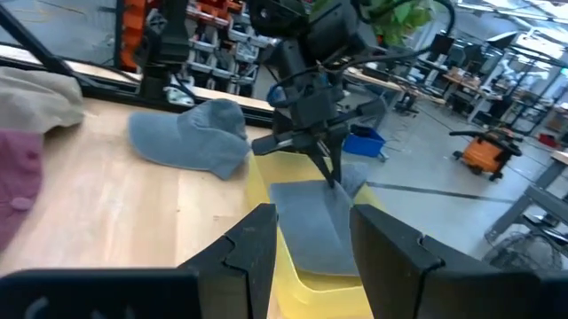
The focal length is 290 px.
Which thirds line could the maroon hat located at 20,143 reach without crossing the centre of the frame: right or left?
Left.

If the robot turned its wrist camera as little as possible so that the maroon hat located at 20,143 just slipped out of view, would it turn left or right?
Right.

